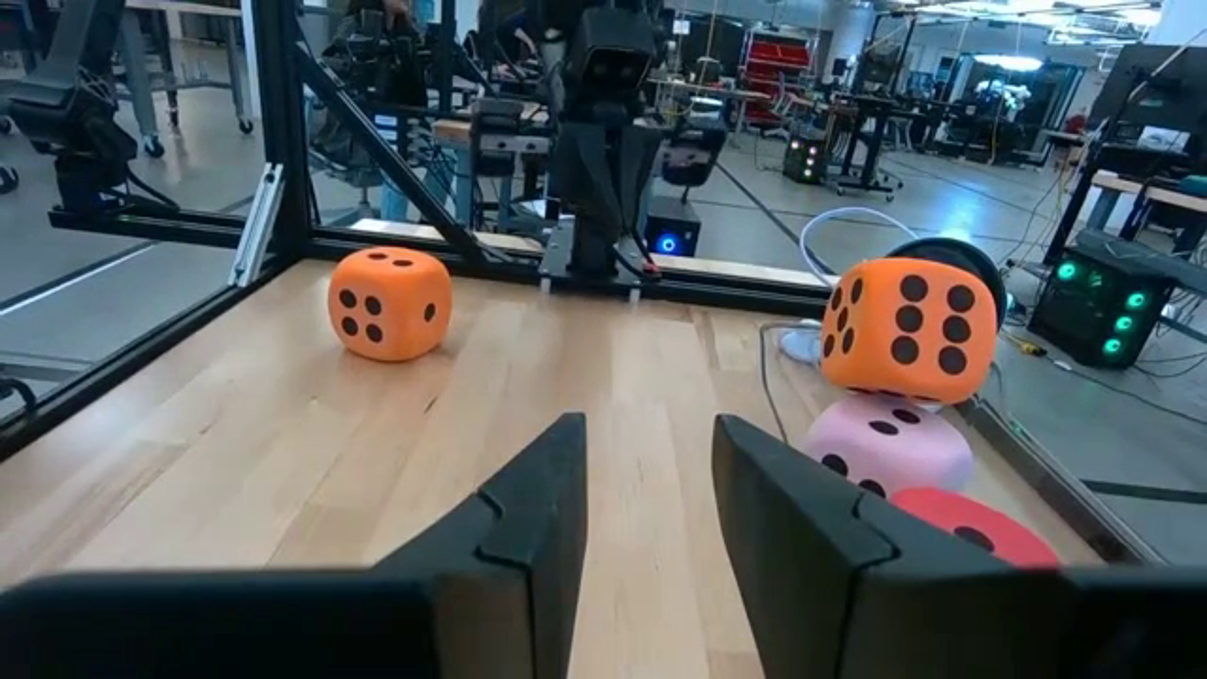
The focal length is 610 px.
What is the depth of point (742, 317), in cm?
72.7
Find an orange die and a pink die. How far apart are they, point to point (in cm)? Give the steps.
Orange die: pixel (391, 283), depth ~ 50.0 cm
Pink die: pixel (877, 440), depth ~ 35.4 cm
Difference in the image plane ~ 34.7 cm
Depth difference = 50.0 - 35.4 = 14.6 cm
Distance = sqrt(difference in the image plane**2 + depth difference**2) = sqrt(34.7**2 + 14.6**2) = 37.6 cm
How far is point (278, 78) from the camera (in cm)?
64.0
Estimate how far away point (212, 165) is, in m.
3.52
